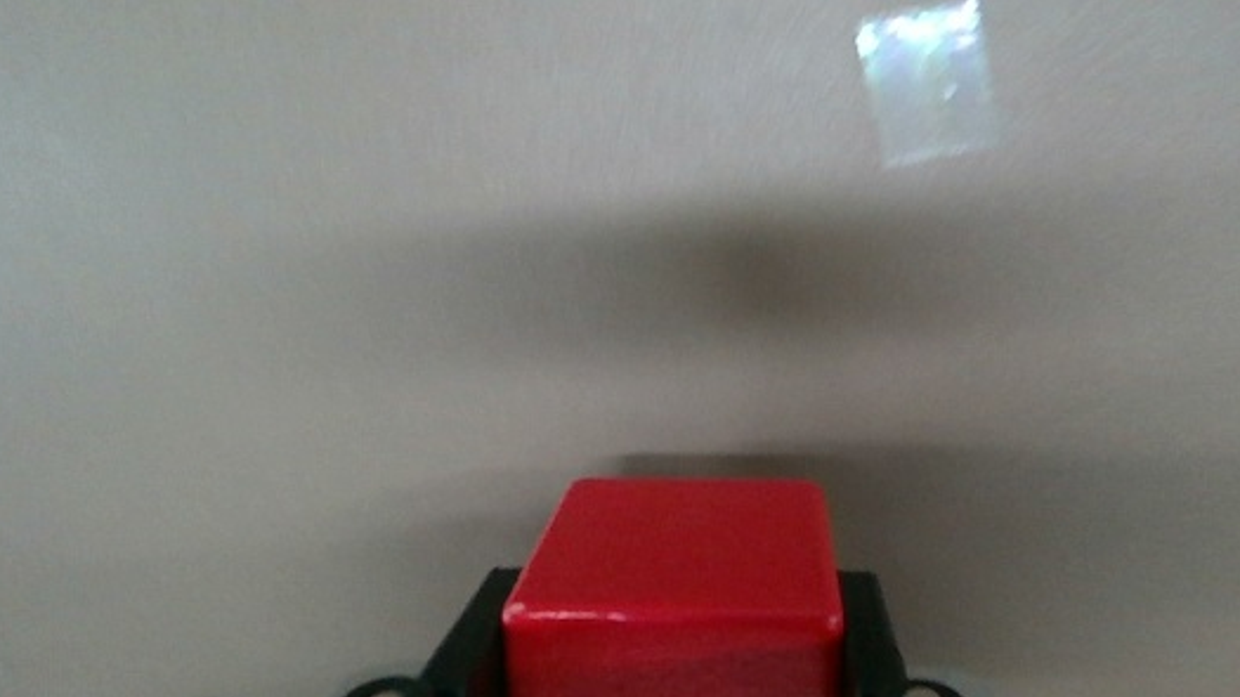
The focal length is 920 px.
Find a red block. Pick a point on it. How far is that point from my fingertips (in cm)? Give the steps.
Where the fingertips would meet: at (679, 618), depth ~ 16.4 cm
Red block: at (674, 622), depth ~ 12.9 cm
Ahead = object depth - fingertip depth = 12.9 - 16.4 = -3.5 cm
Right of the fingertips ~ 0.1 cm
Down from the fingertips ~ -1.3 cm
Distance = sqrt(ahead**2 + right**2 + down**2) = sqrt((-3.5)**2 + 0.1**2 + (-1.3)**2) = 3.7 cm
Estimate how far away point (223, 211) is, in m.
0.190
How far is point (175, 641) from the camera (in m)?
0.205
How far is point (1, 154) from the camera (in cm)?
19.1
